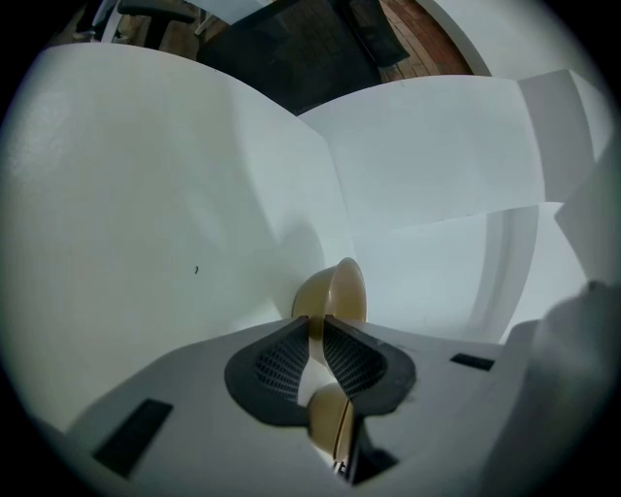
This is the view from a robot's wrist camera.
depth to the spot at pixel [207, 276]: 2.8 inches
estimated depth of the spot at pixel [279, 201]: 5.6 inches
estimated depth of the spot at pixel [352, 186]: 14.9 inches
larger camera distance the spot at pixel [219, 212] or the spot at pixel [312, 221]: The spot at pixel [312, 221]
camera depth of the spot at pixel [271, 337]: 2.9 inches
